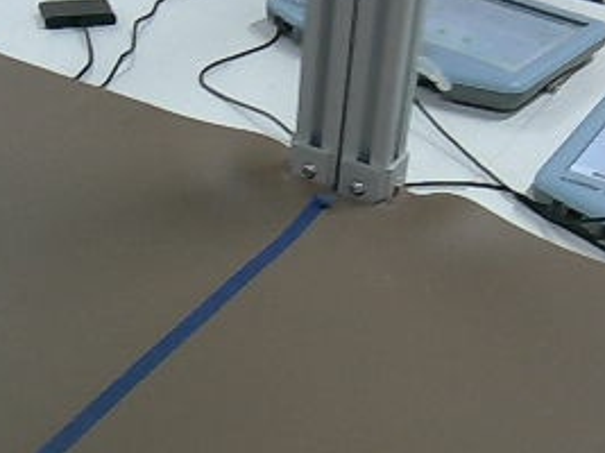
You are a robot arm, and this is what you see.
Between pixel (168, 46) and pixel (202, 168), the greater distance from the camera belongs to pixel (168, 46).
As the crow flies, pixel (522, 164) to pixel (202, 168) is 338 millimeters.
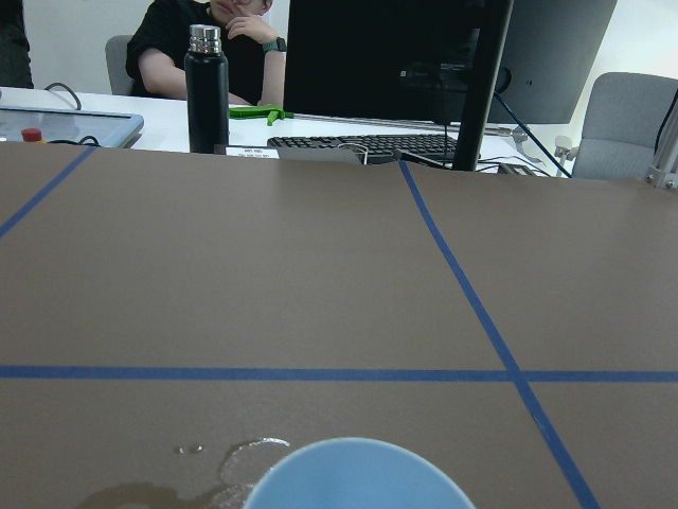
Between pixel (593, 137) and pixel (289, 476), the greater distance from the camera belongs to pixel (593, 137).
As the crow flies, pixel (318, 36) to pixel (593, 137) is 1514 millimeters.
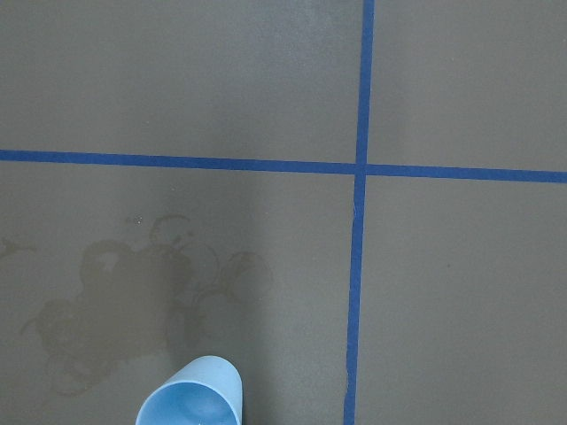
As the crow flies, pixel (55, 312) to pixel (361, 276) is 283 millimeters.
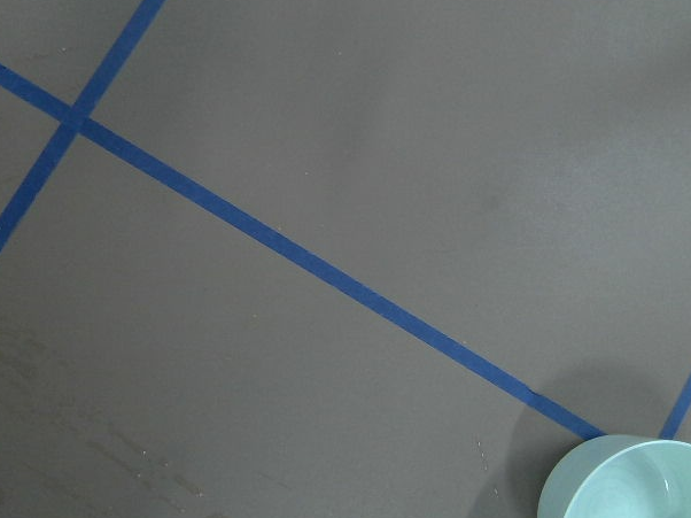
As the crow flies, pixel (74, 94) to pixel (563, 219) is 290 millimeters.
